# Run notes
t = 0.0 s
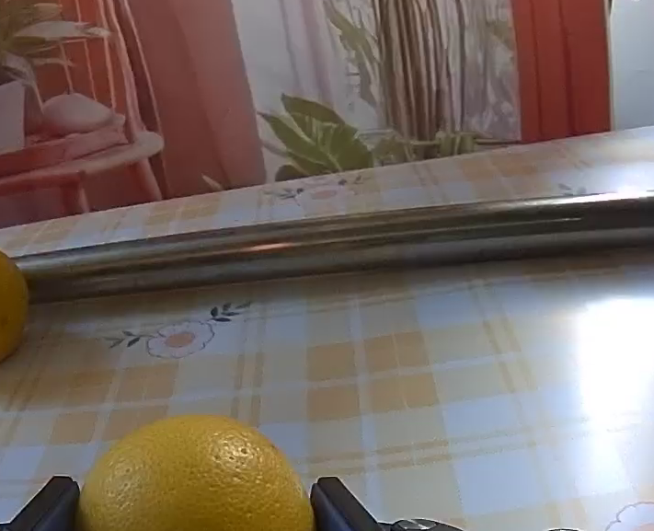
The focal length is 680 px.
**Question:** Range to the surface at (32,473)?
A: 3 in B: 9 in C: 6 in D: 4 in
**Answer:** B

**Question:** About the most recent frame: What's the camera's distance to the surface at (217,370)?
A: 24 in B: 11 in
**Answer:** B

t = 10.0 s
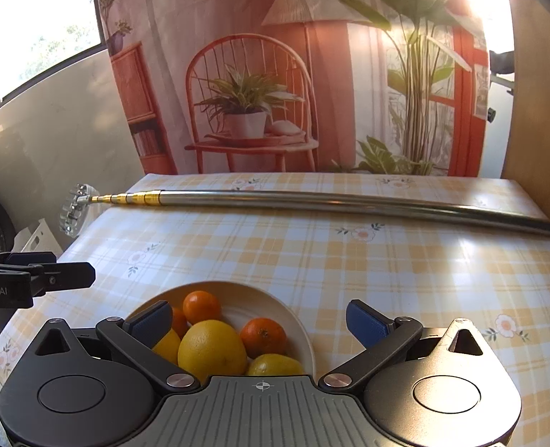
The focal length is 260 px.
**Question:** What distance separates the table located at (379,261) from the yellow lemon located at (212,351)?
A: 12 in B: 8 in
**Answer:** B

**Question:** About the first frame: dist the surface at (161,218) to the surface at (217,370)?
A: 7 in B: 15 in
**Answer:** A

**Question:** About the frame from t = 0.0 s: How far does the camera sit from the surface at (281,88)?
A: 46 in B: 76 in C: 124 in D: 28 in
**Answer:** D

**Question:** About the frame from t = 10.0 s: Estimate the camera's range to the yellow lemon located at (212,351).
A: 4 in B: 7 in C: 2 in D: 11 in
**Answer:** B

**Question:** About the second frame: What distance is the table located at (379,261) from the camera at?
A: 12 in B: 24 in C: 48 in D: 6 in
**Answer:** A

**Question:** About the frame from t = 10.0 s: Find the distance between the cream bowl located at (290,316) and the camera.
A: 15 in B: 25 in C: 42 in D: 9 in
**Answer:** D

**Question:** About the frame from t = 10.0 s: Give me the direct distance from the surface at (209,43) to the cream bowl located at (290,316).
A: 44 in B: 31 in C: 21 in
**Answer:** B

